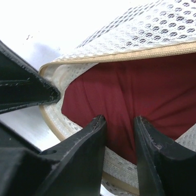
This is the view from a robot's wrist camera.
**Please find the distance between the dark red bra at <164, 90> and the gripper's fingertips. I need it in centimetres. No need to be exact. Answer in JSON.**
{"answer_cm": 4}

